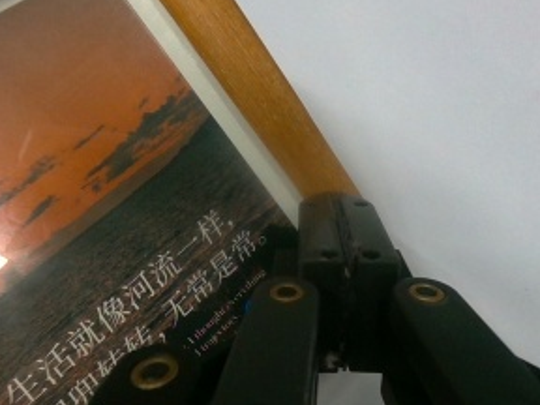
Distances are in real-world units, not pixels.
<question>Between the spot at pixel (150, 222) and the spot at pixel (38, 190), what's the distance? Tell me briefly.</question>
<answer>The distance is about 2.9 centimetres.</answer>
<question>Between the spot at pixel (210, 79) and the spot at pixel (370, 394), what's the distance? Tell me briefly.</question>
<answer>The distance is about 9.9 centimetres.</answer>
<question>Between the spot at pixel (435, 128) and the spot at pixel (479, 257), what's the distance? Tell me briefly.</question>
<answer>The distance is about 5.3 centimetres.</answer>
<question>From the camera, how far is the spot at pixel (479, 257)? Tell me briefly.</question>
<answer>I'd say 13.5 centimetres.</answer>
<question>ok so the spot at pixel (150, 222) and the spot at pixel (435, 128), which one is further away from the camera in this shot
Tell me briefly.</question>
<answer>That would be the spot at pixel (435, 128).</answer>
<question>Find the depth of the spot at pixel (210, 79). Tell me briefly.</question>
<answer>Roughly 12.0 centimetres.</answer>
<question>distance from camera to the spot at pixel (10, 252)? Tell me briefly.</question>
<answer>10.3 centimetres.</answer>
